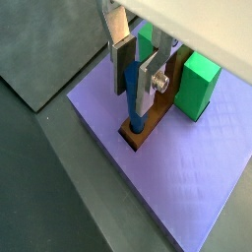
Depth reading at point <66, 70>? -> 32.2 centimeters
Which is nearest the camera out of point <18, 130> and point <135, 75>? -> point <135, 75>
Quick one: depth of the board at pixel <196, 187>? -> 16.7 centimeters
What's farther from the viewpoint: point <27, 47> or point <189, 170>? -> point <27, 47>
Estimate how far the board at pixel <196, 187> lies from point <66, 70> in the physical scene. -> 28.7 centimeters
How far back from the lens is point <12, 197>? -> 14.1 centimeters
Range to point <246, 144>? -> 17.7 centimeters
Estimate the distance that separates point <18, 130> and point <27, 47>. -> 13.5 centimeters
